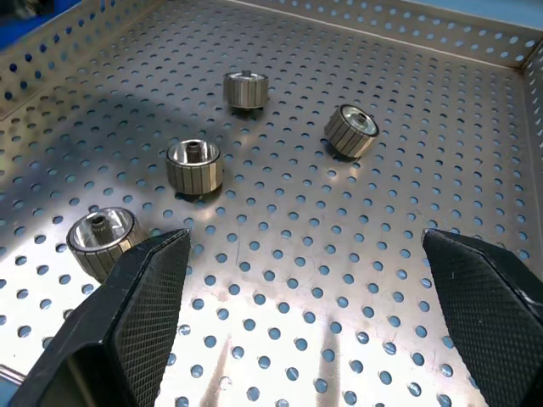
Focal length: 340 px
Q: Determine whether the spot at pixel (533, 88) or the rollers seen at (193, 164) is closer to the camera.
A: The rollers seen at (193, 164).
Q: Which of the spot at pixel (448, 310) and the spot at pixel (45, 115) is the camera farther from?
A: The spot at pixel (45, 115).
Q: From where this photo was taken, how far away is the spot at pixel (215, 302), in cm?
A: 18.6 cm.
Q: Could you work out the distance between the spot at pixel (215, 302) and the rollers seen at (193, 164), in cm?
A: 8.3 cm.
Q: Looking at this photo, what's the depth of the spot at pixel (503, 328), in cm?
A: 6.6 cm.
